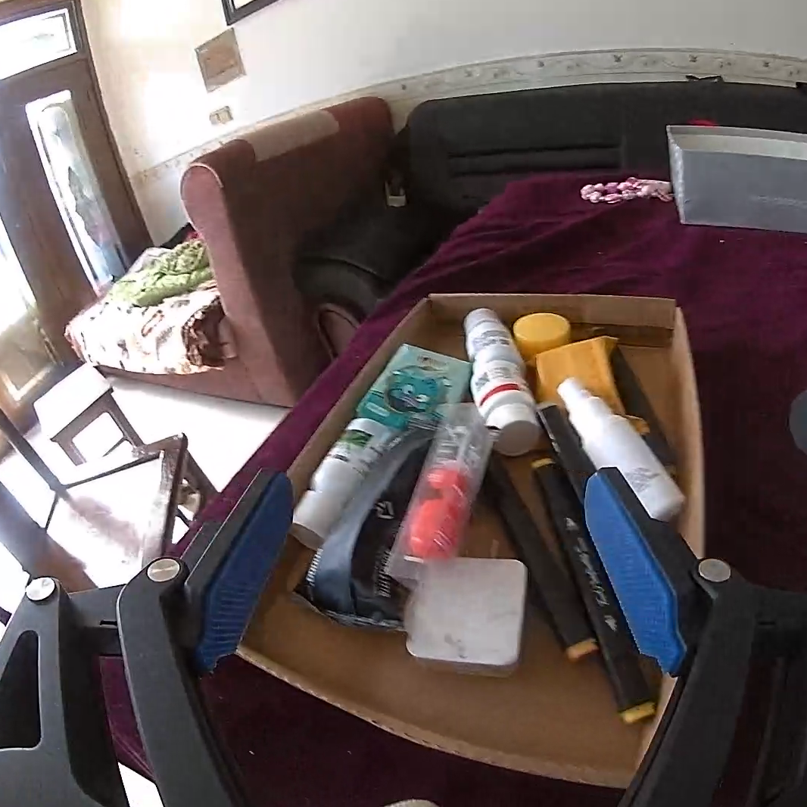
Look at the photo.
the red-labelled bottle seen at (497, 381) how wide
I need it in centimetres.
approx. 3.4 cm
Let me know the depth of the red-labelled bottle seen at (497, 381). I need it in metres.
approx. 0.269 m
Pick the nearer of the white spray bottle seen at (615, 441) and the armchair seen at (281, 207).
the white spray bottle
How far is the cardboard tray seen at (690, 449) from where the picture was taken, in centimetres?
approx. 21.0 cm
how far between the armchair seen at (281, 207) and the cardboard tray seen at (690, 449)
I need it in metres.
approx. 1.334 m
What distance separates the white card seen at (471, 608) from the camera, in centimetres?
approx. 16.9 cm
